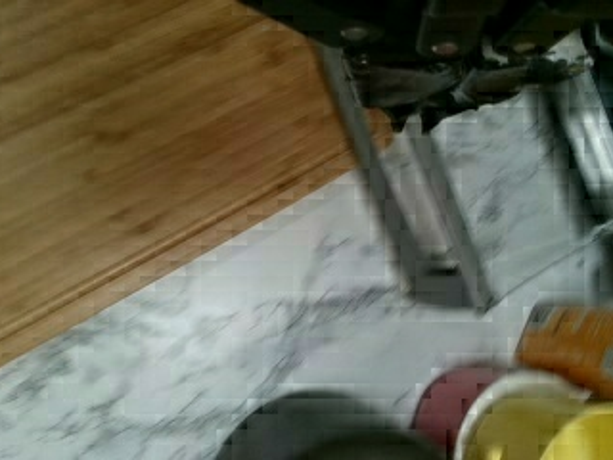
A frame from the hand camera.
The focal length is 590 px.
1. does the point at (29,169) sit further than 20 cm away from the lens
Yes
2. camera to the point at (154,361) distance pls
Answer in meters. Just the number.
0.431
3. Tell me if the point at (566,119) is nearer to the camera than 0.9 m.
Yes
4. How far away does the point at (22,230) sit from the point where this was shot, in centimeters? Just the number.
40.7
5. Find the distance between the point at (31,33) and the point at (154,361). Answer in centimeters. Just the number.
25.0
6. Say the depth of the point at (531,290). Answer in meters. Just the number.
0.509
